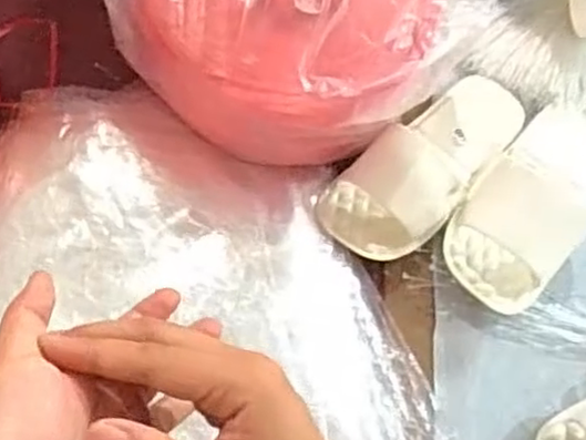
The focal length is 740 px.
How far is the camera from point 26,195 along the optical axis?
0.624 metres

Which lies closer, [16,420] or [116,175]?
[16,420]

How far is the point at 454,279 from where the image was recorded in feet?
2.271

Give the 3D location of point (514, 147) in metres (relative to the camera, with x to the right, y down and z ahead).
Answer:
(0.205, -0.069, 0.735)

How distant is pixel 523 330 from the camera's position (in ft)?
2.261

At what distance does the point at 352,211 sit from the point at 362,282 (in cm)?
6.6

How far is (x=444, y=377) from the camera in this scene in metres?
0.682

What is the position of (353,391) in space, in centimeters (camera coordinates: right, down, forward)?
(4.7, 14.1, 62.7)

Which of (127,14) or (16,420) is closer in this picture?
(16,420)

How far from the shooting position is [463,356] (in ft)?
2.255

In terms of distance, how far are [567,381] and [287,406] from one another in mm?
472

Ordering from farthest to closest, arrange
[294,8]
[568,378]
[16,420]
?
[568,378], [294,8], [16,420]

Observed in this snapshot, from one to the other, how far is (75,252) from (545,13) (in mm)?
505

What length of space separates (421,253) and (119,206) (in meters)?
0.277

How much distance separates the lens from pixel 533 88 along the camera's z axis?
0.745 meters

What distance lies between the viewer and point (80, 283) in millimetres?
592

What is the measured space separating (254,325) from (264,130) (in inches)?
6.38

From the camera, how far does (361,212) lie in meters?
0.695

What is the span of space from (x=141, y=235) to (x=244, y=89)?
152mm

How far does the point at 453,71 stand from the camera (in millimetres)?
738

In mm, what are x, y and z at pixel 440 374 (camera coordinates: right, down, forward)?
(126, 135, 682)

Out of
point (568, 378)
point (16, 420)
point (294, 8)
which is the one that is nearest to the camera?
point (16, 420)
